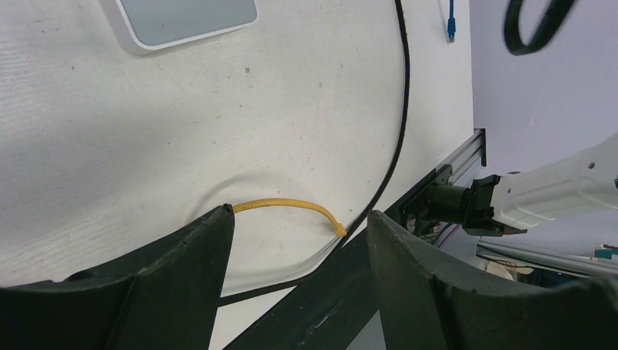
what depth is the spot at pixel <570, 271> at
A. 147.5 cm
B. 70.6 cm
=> B
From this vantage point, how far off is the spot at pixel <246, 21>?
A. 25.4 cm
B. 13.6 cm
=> A
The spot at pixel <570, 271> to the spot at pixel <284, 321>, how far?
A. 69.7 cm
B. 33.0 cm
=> A
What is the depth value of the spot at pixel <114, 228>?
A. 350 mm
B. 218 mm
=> B
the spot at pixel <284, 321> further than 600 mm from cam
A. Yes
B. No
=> B
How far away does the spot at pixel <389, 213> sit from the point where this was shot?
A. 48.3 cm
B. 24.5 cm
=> A
